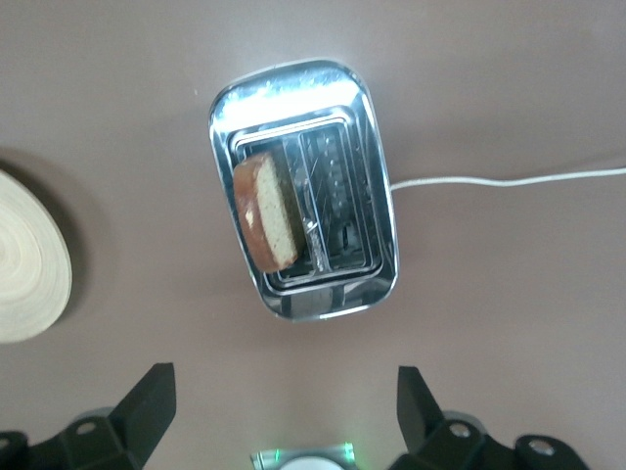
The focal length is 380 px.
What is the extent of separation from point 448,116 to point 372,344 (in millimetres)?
371

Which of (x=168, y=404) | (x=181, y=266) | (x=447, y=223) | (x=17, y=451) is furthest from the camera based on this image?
(x=181, y=266)

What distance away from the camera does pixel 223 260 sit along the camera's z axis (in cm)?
58.7

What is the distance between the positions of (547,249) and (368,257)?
13.37 inches

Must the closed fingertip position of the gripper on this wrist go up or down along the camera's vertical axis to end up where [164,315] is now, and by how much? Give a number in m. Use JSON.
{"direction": "down", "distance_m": 0.071}

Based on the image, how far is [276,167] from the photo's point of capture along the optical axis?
1.151ft

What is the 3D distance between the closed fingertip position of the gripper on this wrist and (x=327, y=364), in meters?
0.507

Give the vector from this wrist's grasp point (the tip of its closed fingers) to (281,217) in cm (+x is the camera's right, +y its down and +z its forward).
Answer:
(-2.0, -7.7, 17.9)

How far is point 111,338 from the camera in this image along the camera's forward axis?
0.643 meters

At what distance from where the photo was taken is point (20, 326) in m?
0.601

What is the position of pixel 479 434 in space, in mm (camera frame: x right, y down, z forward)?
(45, 55, 103)

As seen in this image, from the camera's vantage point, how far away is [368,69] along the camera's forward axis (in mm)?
488

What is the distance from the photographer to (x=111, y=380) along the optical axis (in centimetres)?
67.2

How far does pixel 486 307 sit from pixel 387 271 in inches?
11.77

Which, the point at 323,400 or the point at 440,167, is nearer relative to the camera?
the point at 440,167

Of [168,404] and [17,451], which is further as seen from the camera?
[168,404]

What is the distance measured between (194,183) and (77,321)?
328mm

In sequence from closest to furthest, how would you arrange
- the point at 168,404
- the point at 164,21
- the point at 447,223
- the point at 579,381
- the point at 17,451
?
1. the point at 17,451
2. the point at 168,404
3. the point at 164,21
4. the point at 447,223
5. the point at 579,381

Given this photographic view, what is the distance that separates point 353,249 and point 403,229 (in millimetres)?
195

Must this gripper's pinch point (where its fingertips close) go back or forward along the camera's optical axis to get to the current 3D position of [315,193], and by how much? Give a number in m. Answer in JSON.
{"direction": "forward", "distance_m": 0.199}

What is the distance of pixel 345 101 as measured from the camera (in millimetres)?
326

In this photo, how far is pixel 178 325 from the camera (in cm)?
62.9

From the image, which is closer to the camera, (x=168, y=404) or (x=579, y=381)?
(x=168, y=404)

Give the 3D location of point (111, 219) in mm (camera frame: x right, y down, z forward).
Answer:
(-311, -25, 572)

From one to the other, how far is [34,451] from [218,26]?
0.499 m

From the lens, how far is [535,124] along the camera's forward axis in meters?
0.502

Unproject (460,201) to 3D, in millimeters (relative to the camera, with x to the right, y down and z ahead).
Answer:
(207, -50, 541)
